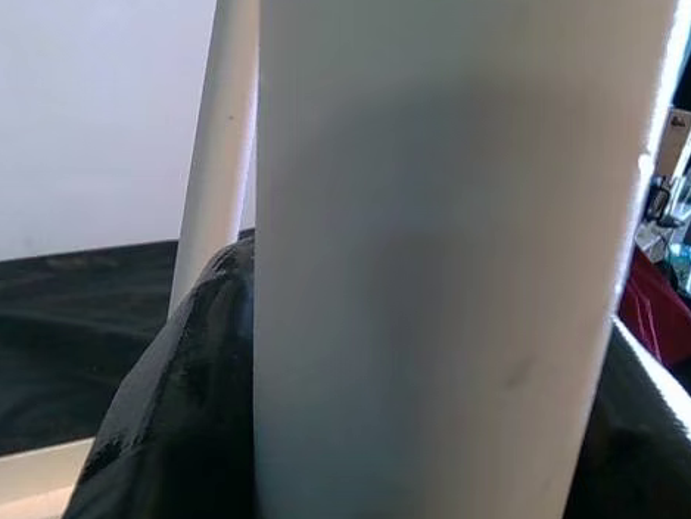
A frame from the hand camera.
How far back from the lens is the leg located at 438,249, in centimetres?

~5.5 cm

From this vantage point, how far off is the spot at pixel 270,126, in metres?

~0.059 m

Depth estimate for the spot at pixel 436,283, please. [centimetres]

~5.6 cm

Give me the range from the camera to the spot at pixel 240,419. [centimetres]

~6.2 cm

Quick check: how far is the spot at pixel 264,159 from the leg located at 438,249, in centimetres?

~2.0 cm

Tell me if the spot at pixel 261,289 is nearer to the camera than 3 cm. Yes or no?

no

